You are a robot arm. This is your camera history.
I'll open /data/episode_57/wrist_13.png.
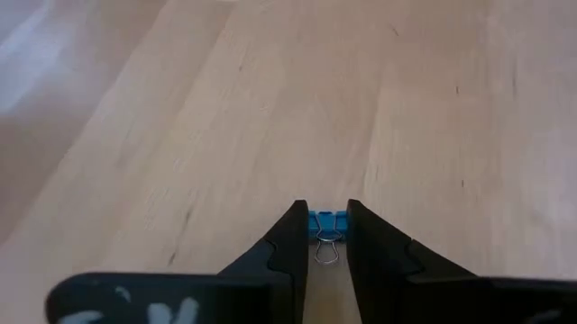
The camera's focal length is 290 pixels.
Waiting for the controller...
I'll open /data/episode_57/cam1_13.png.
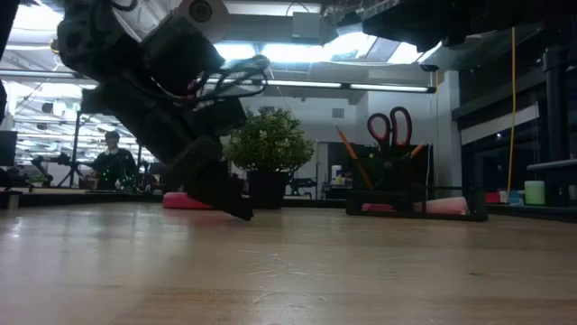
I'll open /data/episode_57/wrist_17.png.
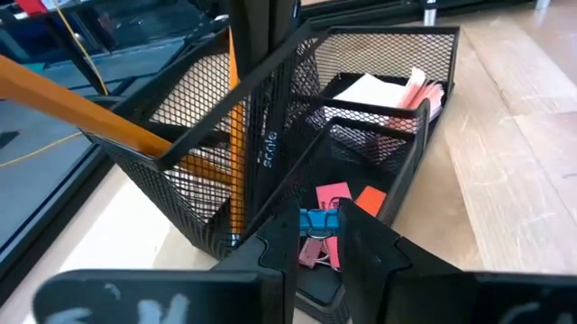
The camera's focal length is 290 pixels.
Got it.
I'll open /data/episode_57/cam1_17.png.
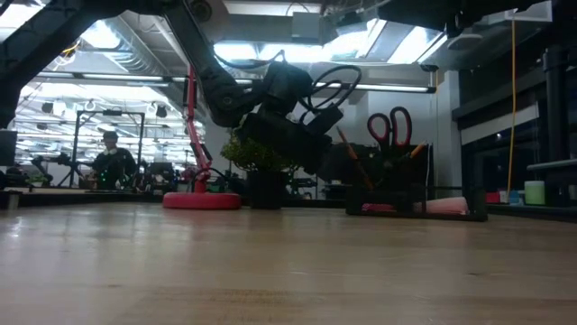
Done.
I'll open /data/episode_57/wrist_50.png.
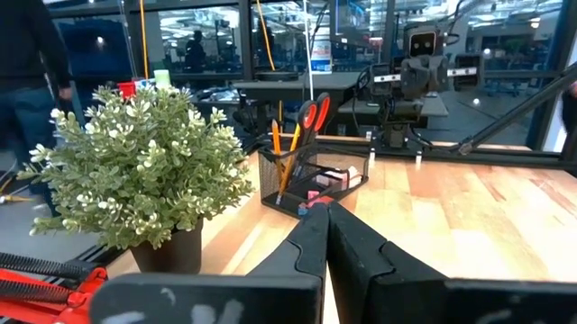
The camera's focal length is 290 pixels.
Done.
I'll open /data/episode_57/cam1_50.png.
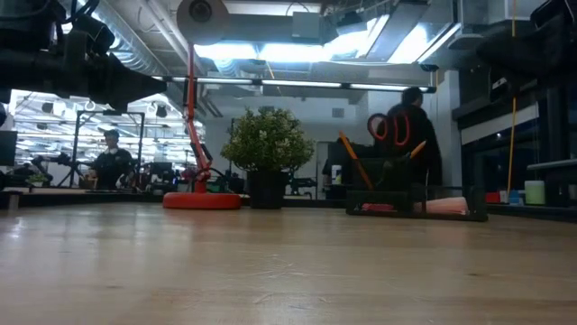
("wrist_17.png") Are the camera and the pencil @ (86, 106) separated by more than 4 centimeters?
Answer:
Yes.
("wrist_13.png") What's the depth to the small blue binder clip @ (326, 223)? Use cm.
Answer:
It's 10.5 centimeters away.
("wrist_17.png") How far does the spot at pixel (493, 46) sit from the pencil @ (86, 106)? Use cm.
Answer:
Somewhere around 31.8 centimeters.
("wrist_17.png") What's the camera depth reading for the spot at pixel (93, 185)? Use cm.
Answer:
Its depth is about 25.9 centimeters.
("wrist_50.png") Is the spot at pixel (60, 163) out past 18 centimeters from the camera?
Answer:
Yes.
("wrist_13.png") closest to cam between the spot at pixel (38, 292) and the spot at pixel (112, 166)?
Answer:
the spot at pixel (38, 292)
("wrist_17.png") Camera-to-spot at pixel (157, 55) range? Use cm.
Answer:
Looks like 269.4 centimeters.
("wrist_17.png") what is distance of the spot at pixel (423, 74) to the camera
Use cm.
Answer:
Roughly 20.7 centimeters from the viewpoint.
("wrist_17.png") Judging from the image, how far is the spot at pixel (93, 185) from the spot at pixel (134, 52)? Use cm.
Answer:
About 322.2 centimeters.
